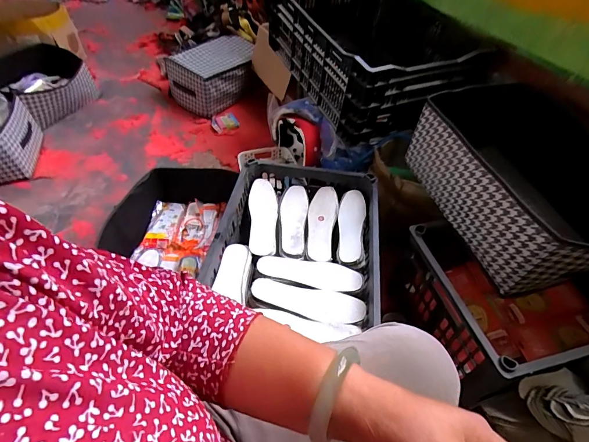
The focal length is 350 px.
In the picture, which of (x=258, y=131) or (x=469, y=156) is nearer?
(x=469, y=156)

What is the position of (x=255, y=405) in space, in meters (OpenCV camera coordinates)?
(-0.032, 0.151, 0.285)

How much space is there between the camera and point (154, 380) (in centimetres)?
23.6

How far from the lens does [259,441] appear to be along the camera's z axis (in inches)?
14.48

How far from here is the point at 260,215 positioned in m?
0.86

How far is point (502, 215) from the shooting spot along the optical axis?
2.046ft

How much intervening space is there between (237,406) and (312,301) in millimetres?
431

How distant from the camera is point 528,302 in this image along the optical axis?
2.921 ft

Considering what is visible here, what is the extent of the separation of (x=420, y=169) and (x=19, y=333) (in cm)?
82.4

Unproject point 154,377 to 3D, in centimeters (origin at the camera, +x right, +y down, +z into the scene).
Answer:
(-9.6, 10.7, 23.8)

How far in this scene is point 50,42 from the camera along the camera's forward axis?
1845mm

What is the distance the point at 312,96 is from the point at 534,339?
0.87 m

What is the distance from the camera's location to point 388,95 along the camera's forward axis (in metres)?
0.87

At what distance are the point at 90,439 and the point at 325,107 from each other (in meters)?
1.03

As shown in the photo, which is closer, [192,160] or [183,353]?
[183,353]

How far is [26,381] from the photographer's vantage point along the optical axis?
15.7 centimetres

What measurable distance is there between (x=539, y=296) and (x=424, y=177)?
0.44 metres

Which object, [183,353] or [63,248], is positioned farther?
[183,353]

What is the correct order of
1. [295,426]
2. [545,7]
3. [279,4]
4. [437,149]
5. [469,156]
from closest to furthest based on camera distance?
1. [295,426]
2. [469,156]
3. [437,149]
4. [545,7]
5. [279,4]

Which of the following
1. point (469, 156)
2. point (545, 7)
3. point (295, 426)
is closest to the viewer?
point (295, 426)

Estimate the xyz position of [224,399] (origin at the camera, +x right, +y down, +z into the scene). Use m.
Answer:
(-0.059, 0.149, 0.291)

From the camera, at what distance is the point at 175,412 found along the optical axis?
226mm

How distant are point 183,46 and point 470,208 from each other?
196.3 cm
